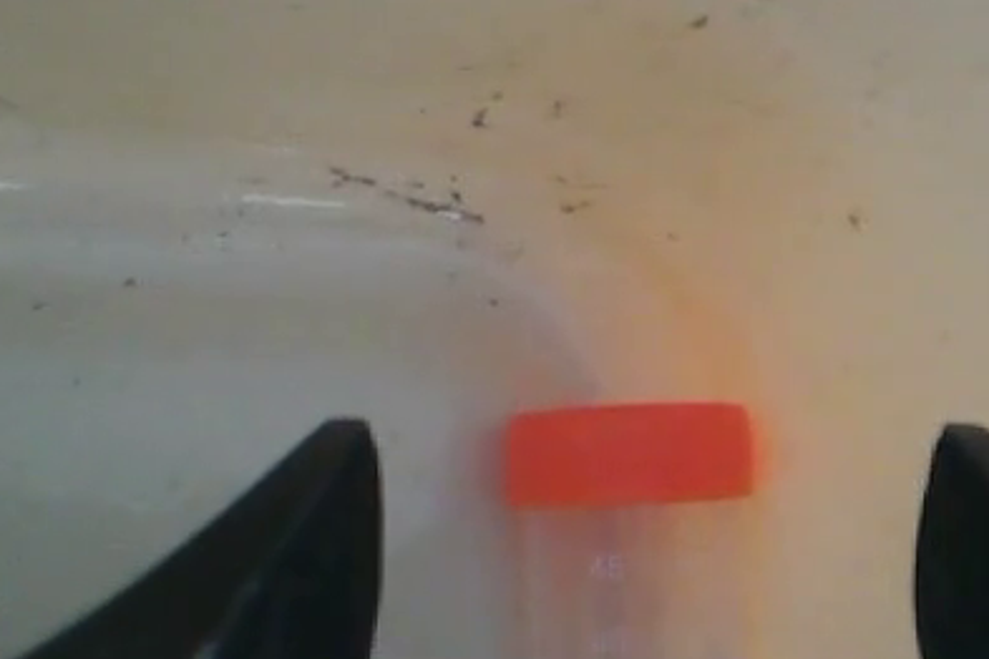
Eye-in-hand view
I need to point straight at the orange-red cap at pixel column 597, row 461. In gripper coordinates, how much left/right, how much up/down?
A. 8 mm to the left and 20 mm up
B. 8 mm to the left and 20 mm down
B
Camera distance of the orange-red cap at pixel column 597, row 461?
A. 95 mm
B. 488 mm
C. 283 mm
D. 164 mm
D
